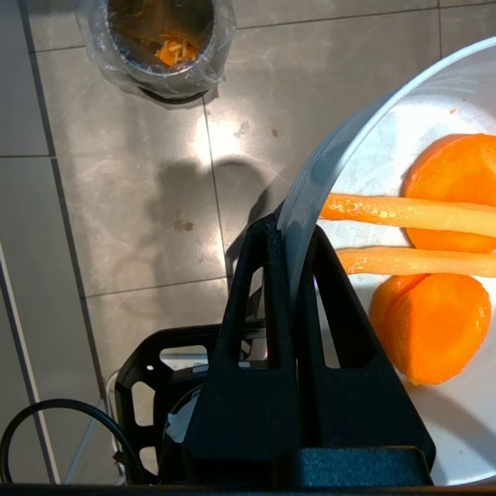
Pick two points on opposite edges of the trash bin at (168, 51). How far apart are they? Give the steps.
Actual size ≈ 26.0 cm
Endpoints: (87, 51), (228, 51)
Apparent size = 228 − 87 = 141 px
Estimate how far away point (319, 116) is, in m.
1.10
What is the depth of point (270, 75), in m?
1.07
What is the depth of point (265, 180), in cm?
112.9
